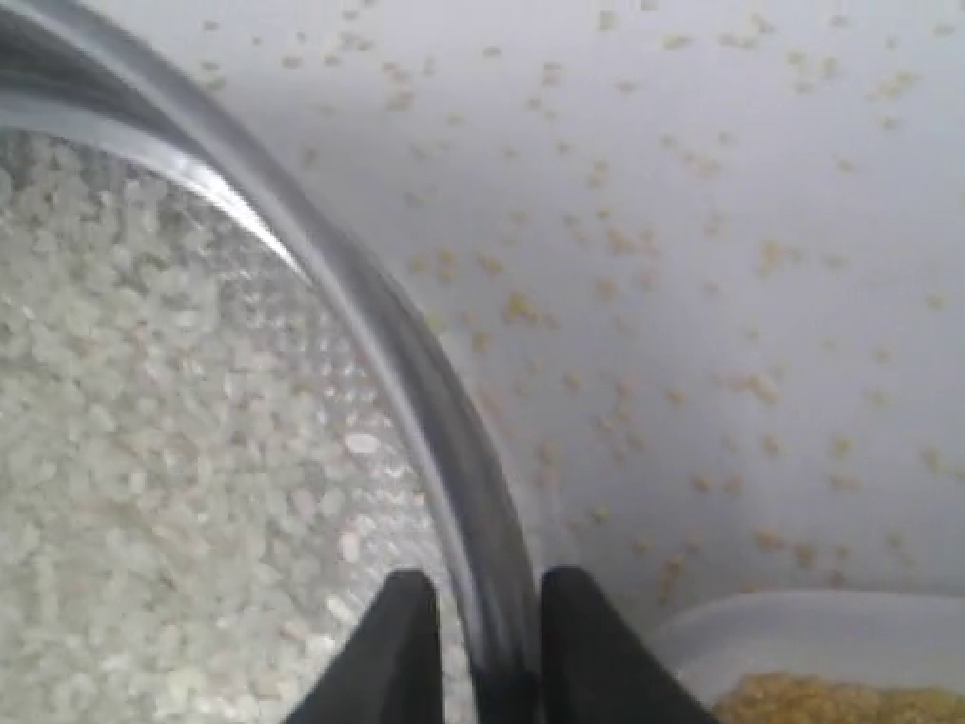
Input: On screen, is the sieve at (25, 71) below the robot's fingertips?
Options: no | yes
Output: no
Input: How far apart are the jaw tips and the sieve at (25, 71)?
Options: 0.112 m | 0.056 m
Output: 0.112 m
